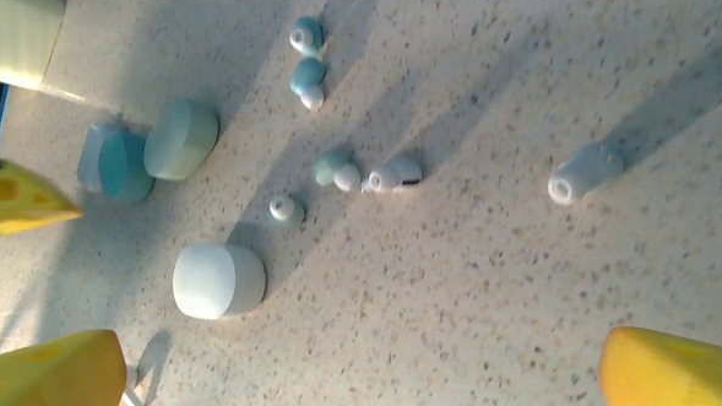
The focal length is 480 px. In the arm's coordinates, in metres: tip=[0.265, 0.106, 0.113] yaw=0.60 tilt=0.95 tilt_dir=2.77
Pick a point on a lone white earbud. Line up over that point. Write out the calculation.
Lone white earbud: pixel (585, 172)
Where the gripper would land: (536, 333)
Offset right in the picture ≈ 0.027 m
Offset up in the picture ≈ 0.050 m
Picture right, in the arm's axes = (cos(yaw), sin(yaw)) = (cos(0.60), sin(0.60)) = (0.825, 0.565)
Picture up, in the arm's axes = (-sin(yaw), cos(yaw)) = (-0.565, 0.825)
Move = offset right × picture right + offset up × picture up = 0.027 × (0.825, 0.565) + 0.050 × (-0.565, 0.825) = (-0.006, 0.057) m
Target = tip + move = (0.265, 0.106) + (-0.006, 0.057) = (0.259, 0.163) m
Distance to move = √((-0.006)² + 0.057²) = 0.057 m
Already lined up (within 0.02 m)? 0.057 ≥ 0.02, so no
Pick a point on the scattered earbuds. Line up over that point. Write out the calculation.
Scattered earbuds: pixel (395, 174)
Where the gripper would land: (536, 333)
Offset right in the picture ≈ -0.047 m
Offset up in the picture ≈ 0.064 m
Picture right, in the arm's axes = (cos(yaw), sin(yaw)) = (cos(0.60), sin(0.60)) = (0.825, 0.565)
Picture up, in the arm's axes = (-sin(yaw), cos(yaw)) = (-0.565, 0.825)
Move = offset right × picture right + offset up × picture up = -0.047 × (0.825, 0.565) + 0.064 × (-0.565, 0.825) = (-0.075, 0.026) m
Target = tip + move = (0.265, 0.106) + (-0.075, 0.026) = (0.190, 0.132) m
Distance to move = √((-0.075)² + 0.026²) = 0.079 m
Already lined up (within 0.02 m)? 0.079 ≥ 0.02, so no
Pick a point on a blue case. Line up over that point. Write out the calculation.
Blue case: pixel (113, 164)
Where the gripper would land: (536, 333)
Offset right in the picture ≈ -0.288 m
Offset up in the picture ≈ 0.112 m
Picture right, in the arm's axes = (cos(yaw), sin(yaw)) = (cos(0.60), sin(0.60)) = (0.825, 0.565)
Picture up, in the arm's axes = (-sin(yaw), cos(yaw)) = (-0.565, 0.825)
Move = offset right × picture right + offset up × picture up = -0.288 × (0.825, 0.565) + 0.112 × (-0.565, 0.825) = (-0.301, -0.070) m
Target = tip + move = (0.265, 0.106) + (-0.301, -0.070) = (-0.036, 0.036) m
Distance to move = √((-0.301)² + (-0.070)²) = 0.309 m
Already lined up (within 0.02 m)? 0.309 ≥ 0.02, so no
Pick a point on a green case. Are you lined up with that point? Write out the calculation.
Green case: pixel (182, 136)
Where the gripper would land: (536, 333)
Offset right in the picture ≈ -0.198 m
Offset up in the picture ≈ 0.113 m
Picture right, in the arm's axes = (cos(yaw), sin(yaw)) = (cos(0.60), sin(0.60)) = (0.825, 0.565)
Picture up, in the arm's axes = (-sin(yaw), cos(yaw)) = (-0.565, 0.825)
Move = offset right × picture right + offset up × picture up = -0.198 × (0.825, 0.565) + 0.113 × (-0.565, 0.825) = (-0.227, -0.019) m
Target = tip + move = (0.265, 0.106) + (-0.227, -0.019) = (0.038, 0.087) m
Distance to move = √((-0.227)² + (-0.019)²) = 0.228 m
Lined up (within 0.02 m)? 0.228 ≥ 0.02, so no
